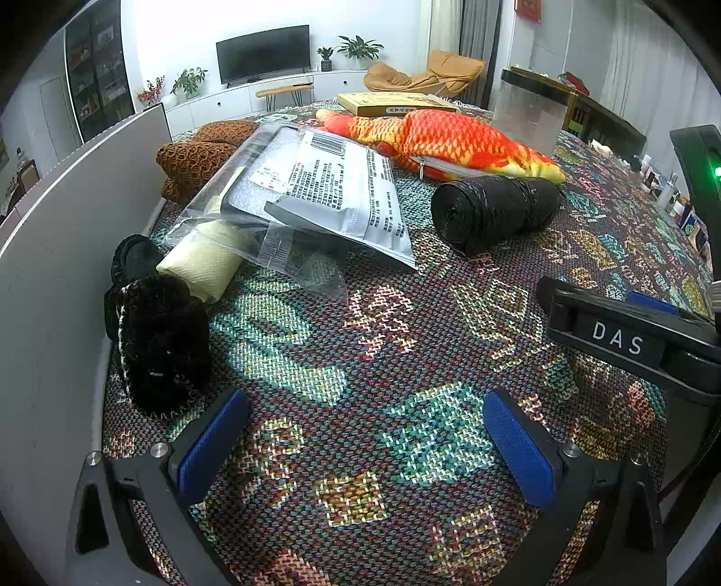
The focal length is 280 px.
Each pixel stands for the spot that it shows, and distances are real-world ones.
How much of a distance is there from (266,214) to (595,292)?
22.4 cm

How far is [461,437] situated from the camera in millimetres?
101

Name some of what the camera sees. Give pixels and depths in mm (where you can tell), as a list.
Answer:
- clear lidded jar (530,108)
- printed label (316,189): 137 mm
- grey board (68,217)
- orange plush fish (444,138): 183 mm
- cream cloth roll (205,264): 122 mm

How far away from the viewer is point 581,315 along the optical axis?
0.083 meters

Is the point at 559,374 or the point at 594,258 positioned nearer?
the point at 559,374

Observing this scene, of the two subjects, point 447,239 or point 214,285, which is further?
point 447,239

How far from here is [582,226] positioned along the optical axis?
0.201 metres

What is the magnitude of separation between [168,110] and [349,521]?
311.6 cm

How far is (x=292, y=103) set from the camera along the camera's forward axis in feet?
6.333

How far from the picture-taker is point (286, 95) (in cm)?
185.3

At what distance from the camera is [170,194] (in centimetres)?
18.1

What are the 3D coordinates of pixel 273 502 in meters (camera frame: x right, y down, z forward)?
(-0.035, 0.074, 0.083)

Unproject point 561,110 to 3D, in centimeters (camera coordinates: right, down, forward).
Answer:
(21.3, -21.5, 18.2)

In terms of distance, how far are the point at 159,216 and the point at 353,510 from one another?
268mm

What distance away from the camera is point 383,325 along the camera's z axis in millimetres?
134

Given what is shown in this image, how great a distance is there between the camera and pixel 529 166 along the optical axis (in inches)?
7.22

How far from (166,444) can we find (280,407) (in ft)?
0.173
